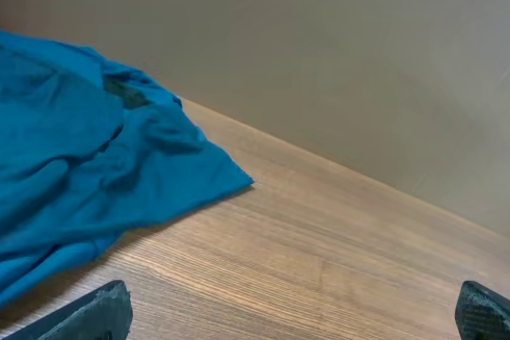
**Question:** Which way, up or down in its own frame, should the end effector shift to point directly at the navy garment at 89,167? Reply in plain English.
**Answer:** In gripper coordinates, the vertical direction toward the navy garment at 89,167 is down.

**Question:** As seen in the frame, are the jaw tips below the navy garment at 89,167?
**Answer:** Yes.

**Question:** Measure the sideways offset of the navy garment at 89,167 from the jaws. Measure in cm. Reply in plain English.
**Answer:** For the fingers to line up with the navy garment at 89,167, the hand should shift 18.2 centimetres left.

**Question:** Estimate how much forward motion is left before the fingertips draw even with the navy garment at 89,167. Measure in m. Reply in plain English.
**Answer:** Along the gripper's pointing direction, the navy garment at 89,167 lies ahead of the fingertips by 0.198 metres.

